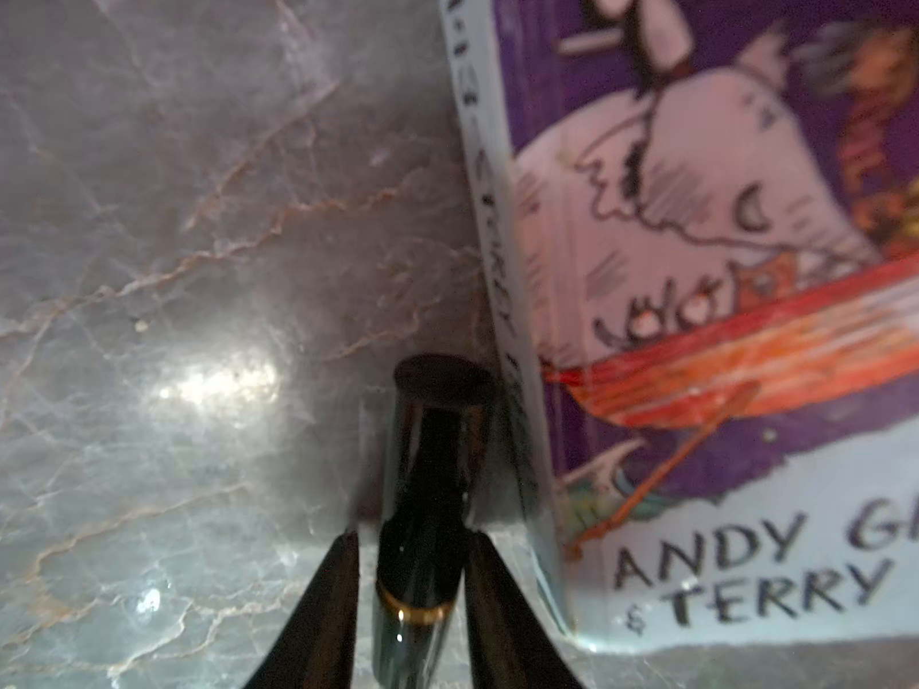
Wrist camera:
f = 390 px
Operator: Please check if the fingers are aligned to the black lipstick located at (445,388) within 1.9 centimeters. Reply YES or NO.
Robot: NO
